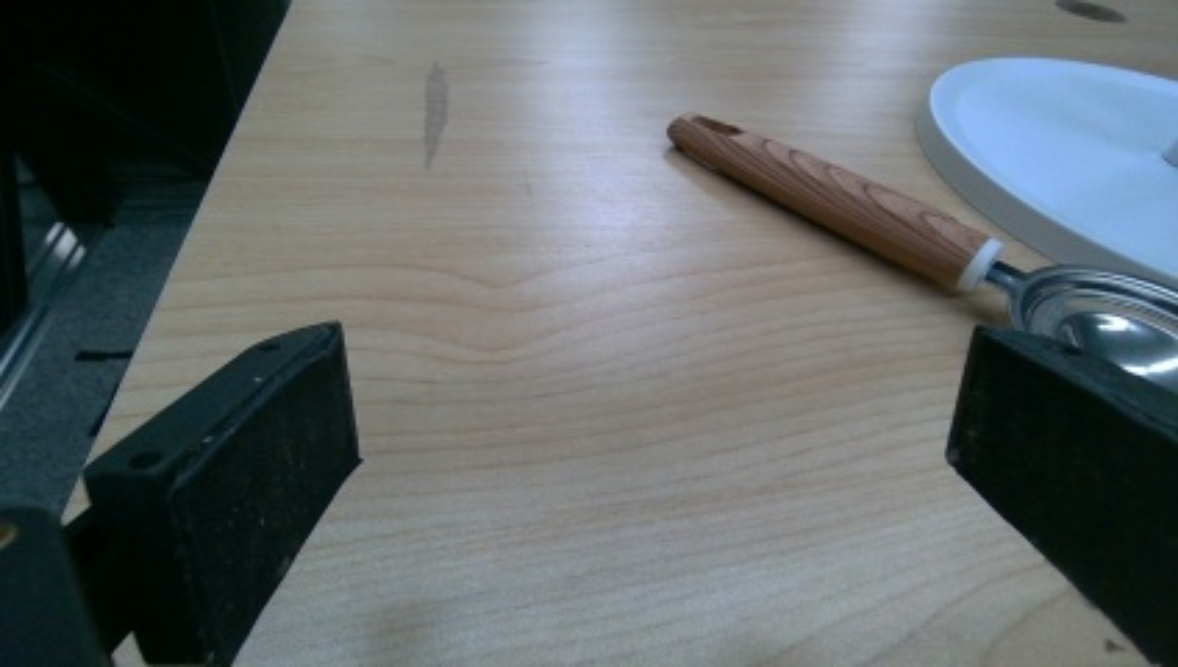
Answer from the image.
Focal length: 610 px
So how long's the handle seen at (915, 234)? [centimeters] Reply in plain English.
The longest measurement of the handle seen at (915, 234) is around 11.8 cm.
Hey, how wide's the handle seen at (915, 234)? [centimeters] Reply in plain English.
The estimated width of the handle seen at (915, 234) is 1.9 cm.
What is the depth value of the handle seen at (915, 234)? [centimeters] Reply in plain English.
The handle seen at (915, 234) appears at a camera distance of 18.4 cm.
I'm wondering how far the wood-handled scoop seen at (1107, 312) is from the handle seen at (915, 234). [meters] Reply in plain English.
As the crow flies, the handle seen at (915, 234) to the wood-handled scoop seen at (1107, 312) is 0.057 m.
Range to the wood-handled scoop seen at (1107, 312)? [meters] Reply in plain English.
Measured from the camera, the wood-handled scoop seen at (1107, 312) is 0.174 m away.
